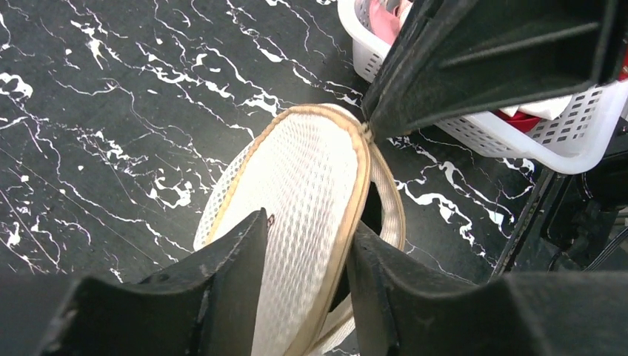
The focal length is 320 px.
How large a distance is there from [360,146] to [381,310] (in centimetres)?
7.6

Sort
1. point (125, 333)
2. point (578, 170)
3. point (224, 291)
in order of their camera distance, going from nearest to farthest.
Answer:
point (125, 333) → point (224, 291) → point (578, 170)

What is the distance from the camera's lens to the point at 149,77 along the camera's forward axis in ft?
1.098

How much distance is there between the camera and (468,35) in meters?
0.112

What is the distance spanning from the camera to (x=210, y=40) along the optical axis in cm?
35.3

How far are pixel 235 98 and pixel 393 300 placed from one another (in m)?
0.314

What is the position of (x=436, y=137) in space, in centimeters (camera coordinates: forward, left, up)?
(36.9, -14.8, 5.0)

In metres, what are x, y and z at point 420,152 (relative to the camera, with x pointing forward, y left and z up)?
(0.363, -0.127, 0.032)

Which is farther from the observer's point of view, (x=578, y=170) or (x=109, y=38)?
(x=109, y=38)

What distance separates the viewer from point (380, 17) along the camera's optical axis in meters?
0.306

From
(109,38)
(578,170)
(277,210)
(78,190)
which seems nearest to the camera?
(277,210)

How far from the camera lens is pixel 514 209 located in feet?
1.201

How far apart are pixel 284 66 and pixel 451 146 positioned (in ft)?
0.698

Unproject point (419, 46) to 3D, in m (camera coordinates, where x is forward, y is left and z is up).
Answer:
(0.117, -0.041, 0.049)

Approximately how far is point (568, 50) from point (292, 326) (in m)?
0.142

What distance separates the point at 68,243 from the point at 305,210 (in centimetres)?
27.2

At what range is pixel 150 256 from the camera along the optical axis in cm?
30.1

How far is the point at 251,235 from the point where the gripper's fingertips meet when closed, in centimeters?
3.7

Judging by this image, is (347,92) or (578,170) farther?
(347,92)

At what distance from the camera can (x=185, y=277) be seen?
7.4cm

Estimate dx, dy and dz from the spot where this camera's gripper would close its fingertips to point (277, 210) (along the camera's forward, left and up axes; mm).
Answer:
(9, 13, 4)

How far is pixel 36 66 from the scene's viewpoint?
1.050ft

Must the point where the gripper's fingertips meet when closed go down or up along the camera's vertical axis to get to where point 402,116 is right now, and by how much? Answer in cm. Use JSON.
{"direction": "up", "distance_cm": 4.5}

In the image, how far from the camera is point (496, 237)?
1.168 ft

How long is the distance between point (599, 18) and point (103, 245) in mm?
363

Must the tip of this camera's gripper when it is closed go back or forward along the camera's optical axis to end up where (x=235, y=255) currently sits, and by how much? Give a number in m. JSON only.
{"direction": "back", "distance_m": 0.054}

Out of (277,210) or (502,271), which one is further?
(502,271)
